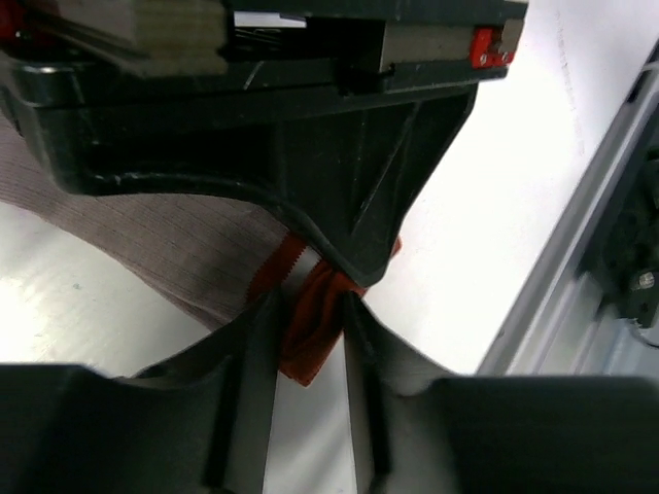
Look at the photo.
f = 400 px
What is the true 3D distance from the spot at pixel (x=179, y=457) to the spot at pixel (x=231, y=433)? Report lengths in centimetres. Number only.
2.4

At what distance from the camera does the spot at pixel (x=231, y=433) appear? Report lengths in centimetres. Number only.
8.3

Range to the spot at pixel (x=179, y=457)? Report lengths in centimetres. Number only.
6.0

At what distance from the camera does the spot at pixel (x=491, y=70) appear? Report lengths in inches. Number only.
3.7

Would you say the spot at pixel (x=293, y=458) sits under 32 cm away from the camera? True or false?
True

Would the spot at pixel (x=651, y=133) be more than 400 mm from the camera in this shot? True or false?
False

